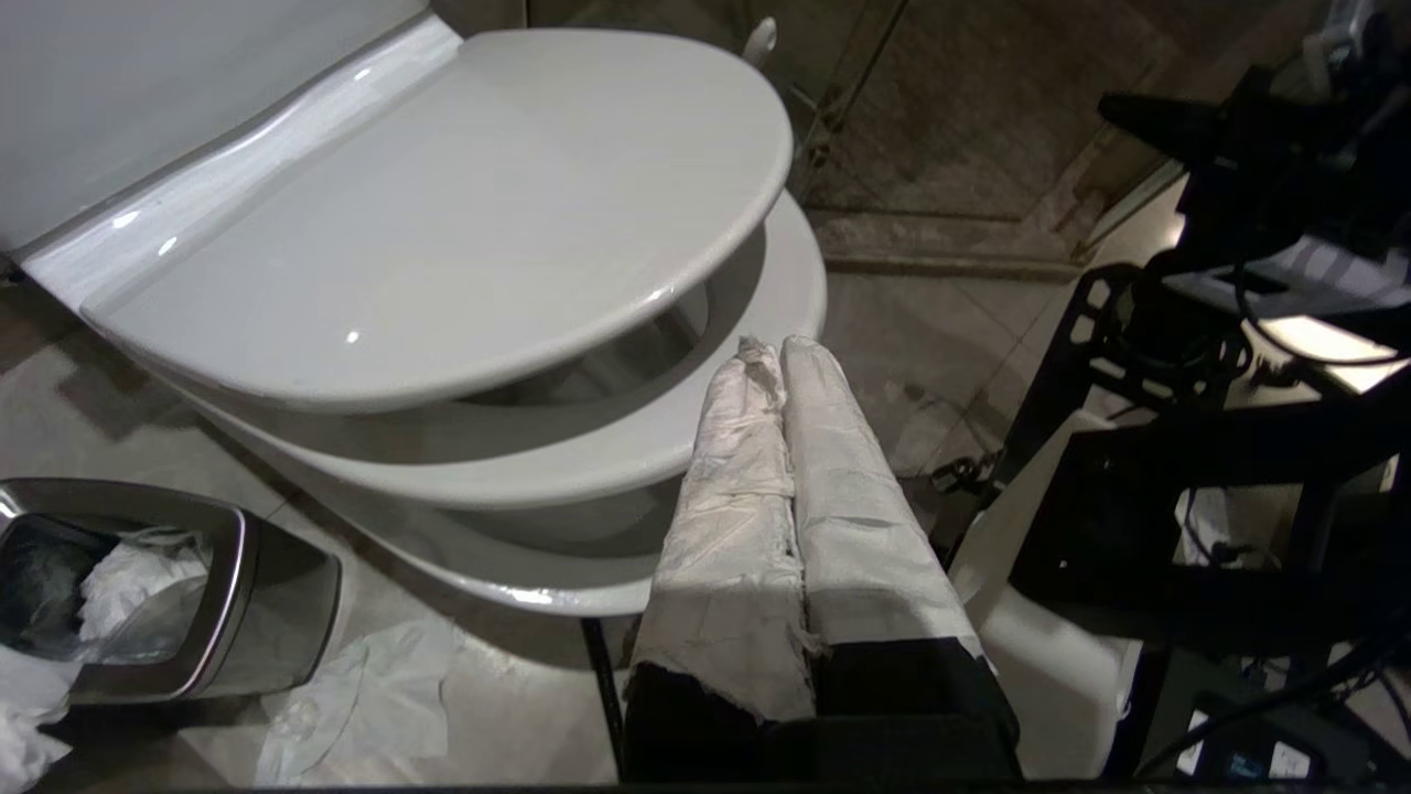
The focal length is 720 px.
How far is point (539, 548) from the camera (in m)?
0.573
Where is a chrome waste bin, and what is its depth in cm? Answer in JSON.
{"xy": [261, 610], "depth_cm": 69.1}
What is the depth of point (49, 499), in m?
0.617
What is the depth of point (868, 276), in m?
1.192
